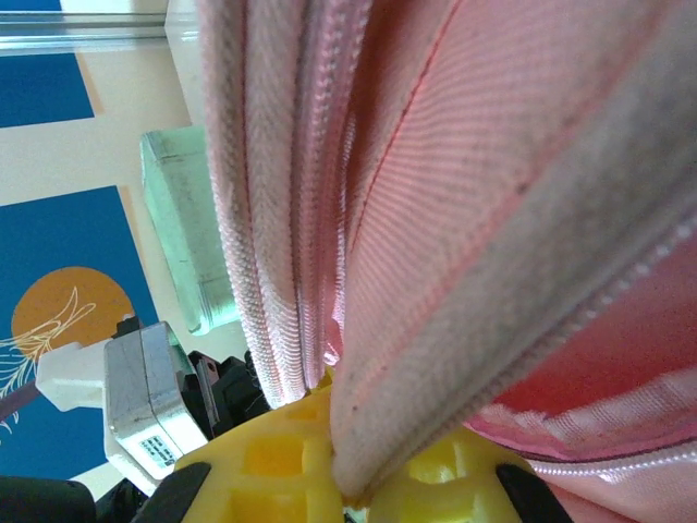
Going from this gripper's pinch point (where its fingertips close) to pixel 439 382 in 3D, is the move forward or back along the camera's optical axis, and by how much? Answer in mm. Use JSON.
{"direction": "back", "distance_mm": 37}

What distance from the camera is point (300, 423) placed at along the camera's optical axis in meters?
0.076

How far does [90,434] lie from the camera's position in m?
0.640

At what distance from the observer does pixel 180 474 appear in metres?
0.061

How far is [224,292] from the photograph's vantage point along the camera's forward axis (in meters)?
0.502

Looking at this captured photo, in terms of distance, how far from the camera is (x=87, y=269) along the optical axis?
651mm

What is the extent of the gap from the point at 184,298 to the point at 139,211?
191 mm

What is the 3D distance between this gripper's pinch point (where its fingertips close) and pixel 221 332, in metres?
0.680

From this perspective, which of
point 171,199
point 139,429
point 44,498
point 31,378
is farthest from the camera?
point 31,378

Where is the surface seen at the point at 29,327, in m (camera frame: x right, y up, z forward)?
(-0.459, -0.095, 0.615)

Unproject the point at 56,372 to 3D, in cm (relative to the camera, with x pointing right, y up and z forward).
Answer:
(-10.6, -4.0, 15.5)

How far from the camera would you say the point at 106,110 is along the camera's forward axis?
26.24 inches

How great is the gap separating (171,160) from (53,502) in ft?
1.323

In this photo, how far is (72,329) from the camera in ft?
2.099

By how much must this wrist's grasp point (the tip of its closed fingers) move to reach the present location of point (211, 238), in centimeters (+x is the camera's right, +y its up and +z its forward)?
(-16.0, 6.1, 41.1)

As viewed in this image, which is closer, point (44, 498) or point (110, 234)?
point (44, 498)

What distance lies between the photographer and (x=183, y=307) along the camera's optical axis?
63.8 centimetres

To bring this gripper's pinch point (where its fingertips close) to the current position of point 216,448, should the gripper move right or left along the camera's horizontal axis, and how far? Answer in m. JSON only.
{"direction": "left", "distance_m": 0.022}

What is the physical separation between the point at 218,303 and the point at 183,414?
1.203 feet

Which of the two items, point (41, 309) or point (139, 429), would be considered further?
point (41, 309)

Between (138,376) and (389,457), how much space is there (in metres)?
0.111

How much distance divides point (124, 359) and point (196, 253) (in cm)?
36.3

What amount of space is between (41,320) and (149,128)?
33.8cm

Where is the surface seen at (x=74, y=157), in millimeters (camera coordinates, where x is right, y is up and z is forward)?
(-414, 158, 645)

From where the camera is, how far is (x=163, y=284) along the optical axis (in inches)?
27.57

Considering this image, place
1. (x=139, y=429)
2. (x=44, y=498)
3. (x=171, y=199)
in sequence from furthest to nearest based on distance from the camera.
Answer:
(x=171, y=199) > (x=44, y=498) > (x=139, y=429)
